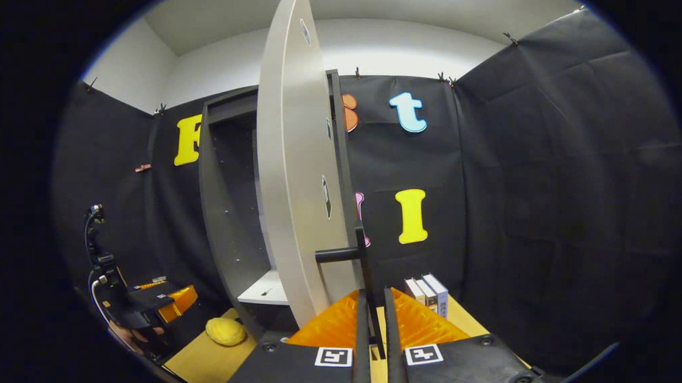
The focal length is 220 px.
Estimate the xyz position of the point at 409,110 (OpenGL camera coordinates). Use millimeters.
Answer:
(360, 507, -1051)

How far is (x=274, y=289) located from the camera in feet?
1.749

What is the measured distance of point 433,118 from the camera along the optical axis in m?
1.066

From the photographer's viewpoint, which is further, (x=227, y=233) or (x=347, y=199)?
(x=227, y=233)

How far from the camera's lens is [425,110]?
1068mm

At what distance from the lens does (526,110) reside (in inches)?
21.57

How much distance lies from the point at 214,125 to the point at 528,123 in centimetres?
108.2

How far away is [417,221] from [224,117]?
0.969 m

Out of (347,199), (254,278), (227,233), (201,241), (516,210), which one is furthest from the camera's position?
(201,241)

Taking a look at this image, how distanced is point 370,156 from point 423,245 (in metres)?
0.589

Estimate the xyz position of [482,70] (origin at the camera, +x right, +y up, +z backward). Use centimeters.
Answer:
(69.0, 70.9, -74.2)

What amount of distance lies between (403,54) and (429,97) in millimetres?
451

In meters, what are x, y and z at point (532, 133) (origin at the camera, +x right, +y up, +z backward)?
(0.724, 0.260, -0.549)

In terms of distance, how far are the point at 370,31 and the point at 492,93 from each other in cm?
106.6

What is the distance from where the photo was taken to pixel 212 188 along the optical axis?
48.1 centimetres

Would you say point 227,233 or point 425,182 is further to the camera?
point 425,182

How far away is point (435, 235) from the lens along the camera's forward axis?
1.021 m

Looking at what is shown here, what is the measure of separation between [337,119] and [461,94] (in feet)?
3.348

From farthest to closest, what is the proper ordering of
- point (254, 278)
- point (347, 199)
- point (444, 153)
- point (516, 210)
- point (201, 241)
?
point (444, 153), point (201, 241), point (516, 210), point (254, 278), point (347, 199)

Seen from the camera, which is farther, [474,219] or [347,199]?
[474,219]

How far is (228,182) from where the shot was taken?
551 millimetres

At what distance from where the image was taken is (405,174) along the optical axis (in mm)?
1034

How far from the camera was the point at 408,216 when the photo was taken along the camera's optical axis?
1022 millimetres
